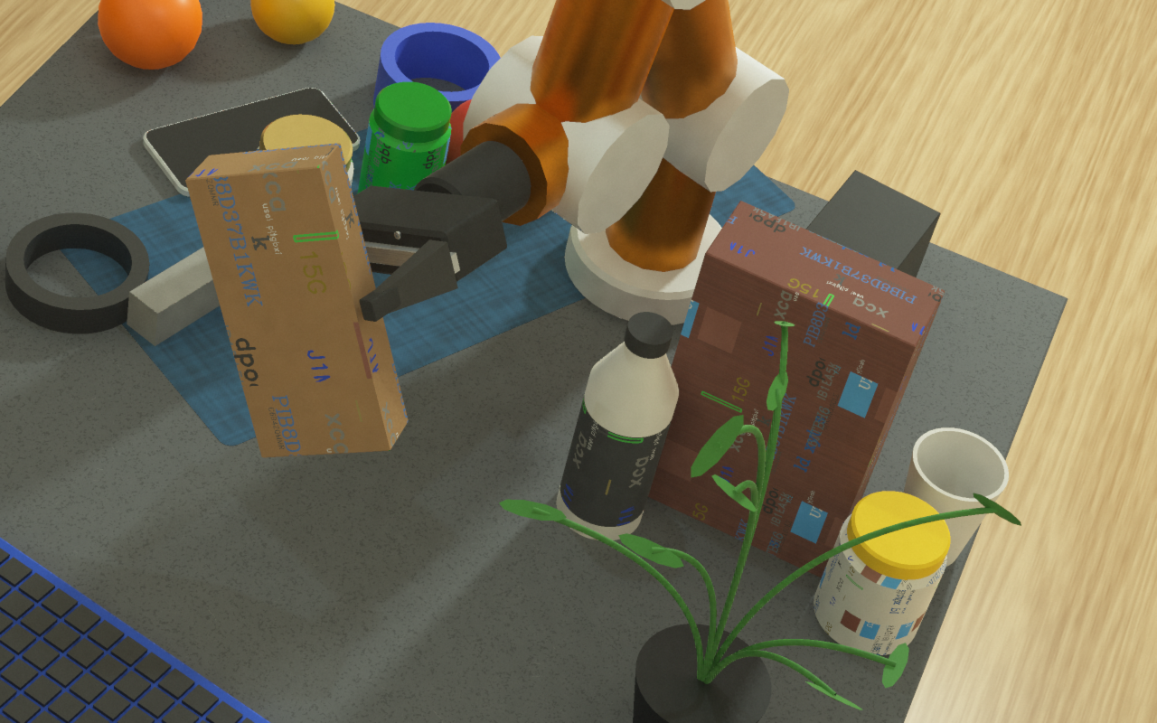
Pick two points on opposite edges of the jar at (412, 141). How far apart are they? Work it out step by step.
Actual span: about 6.0 cm
Edge pixels: (367, 134), (448, 147)
Span in pixels = sqrt((448 - 367)^2 + (147 - 134)^2) = 82 px
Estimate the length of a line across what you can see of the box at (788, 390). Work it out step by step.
Actual span: about 14.9 cm
Edge pixels: (677, 346), (888, 431)
Span in pixels = sqrt((888 - 677)^2 + (431 - 346)^2) = 227 px
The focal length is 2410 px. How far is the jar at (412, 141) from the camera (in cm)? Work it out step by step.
Distance = focal length * actual span / span in pixels = 2410 * 6.0 / 82 = 176.3 cm
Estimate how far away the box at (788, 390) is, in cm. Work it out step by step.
Distance = focal length * actual span / span in pixels = 2410 * 14.9 / 227 = 158.2 cm
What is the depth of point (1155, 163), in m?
3.15
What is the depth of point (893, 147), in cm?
307.4
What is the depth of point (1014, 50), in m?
3.27
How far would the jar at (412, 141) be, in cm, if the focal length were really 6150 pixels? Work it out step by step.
Distance = focal length * actual span / span in pixels = 6150 * 6.0 / 82 = 450.0 cm
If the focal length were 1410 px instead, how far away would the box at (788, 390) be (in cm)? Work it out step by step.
Distance = focal length * actual span / span in pixels = 1410 * 14.9 / 227 = 92.6 cm
